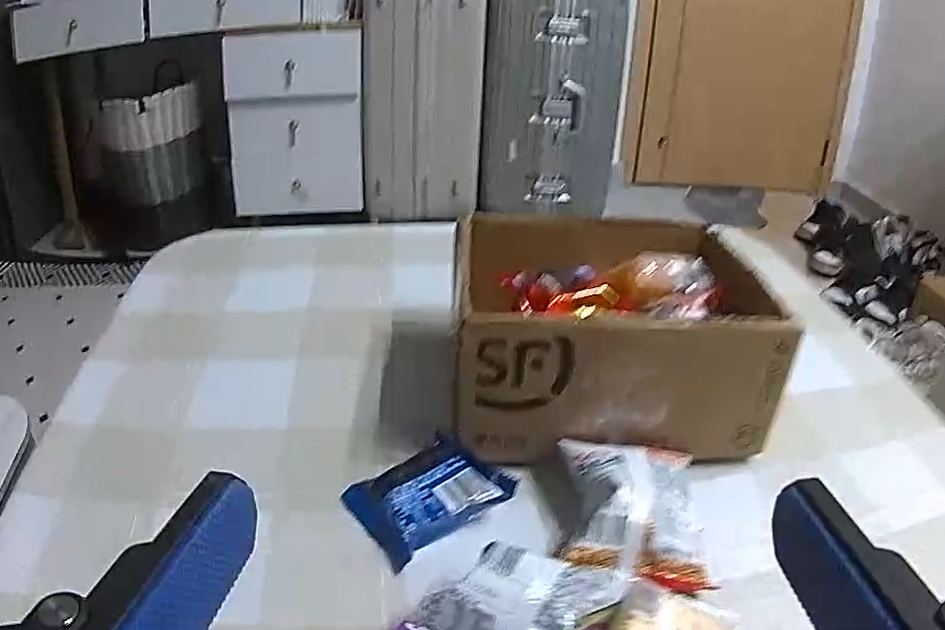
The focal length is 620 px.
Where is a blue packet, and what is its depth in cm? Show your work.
Position in the image: (443, 487)
Endpoints: (407, 459), (455, 530)
Size in the image = √((455 - 407)² + (530 - 459)²) = 86 px
Actual size ≈ 5.5 cm
Distance from the camera = focal length × actual size / size in the image = 620 × 5.5 / 86 = 39.7 cm
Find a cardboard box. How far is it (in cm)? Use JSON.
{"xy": [696, 387], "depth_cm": 39.7}
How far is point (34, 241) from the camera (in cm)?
163.0
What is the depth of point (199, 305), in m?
0.560
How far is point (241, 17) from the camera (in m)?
1.396
